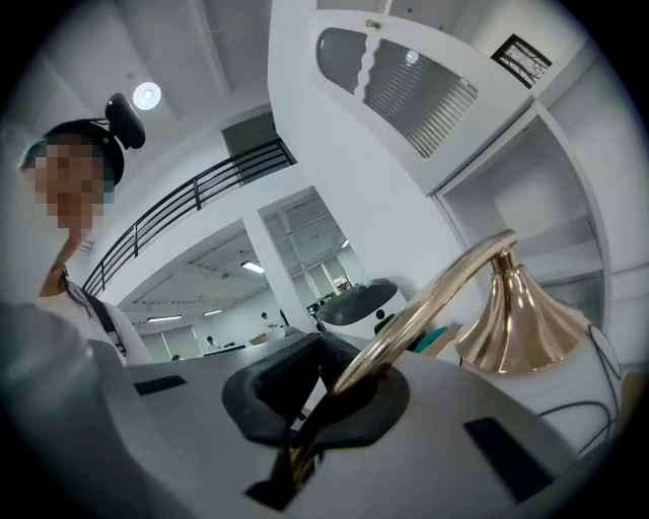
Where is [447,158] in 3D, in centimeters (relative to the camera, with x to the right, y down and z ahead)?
(24.0, -19.2, 22.0)

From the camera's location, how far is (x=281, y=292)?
1.507 metres

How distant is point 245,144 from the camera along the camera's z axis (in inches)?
95.07

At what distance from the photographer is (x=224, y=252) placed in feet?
8.077

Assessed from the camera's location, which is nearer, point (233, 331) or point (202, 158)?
point (202, 158)

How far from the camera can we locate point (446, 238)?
0.615m

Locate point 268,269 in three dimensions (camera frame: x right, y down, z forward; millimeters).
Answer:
(-590, 126, 1546)

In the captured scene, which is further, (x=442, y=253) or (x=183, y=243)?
(x=183, y=243)

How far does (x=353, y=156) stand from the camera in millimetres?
932

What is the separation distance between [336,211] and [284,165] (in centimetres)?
126.6

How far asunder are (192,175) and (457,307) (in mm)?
3684

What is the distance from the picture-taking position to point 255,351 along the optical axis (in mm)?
72

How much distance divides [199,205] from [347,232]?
2.137 m

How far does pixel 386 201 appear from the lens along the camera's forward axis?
878 mm

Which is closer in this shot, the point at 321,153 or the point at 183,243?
the point at 321,153

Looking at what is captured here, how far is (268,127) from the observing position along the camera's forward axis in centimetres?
255.7

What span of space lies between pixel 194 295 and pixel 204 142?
3557mm

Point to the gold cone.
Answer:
[517, 324]
